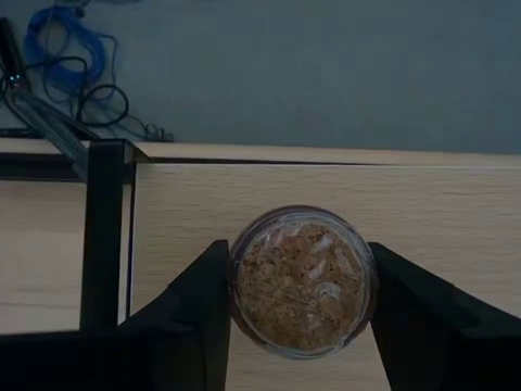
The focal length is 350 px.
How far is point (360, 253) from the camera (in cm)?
8.8
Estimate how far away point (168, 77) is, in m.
1.09
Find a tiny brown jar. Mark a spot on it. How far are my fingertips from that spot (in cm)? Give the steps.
Where the fingertips would meet: pixel (304, 260), depth ≈ 11.0 cm
Tiny brown jar: pixel (301, 284), depth ≈ 8.7 cm
Forward = object depth - fingertip depth = 8.7 - 11.0 = -2.3 cm
Right of the fingertips ≈ -0.3 cm
Down from the fingertips ≈ 0.2 cm
Straight-line distance = √(forward² + right² + down²) = √((-2.3)² + (-0.3)² + 0.2²) = 2.3 cm
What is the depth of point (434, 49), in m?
1.14
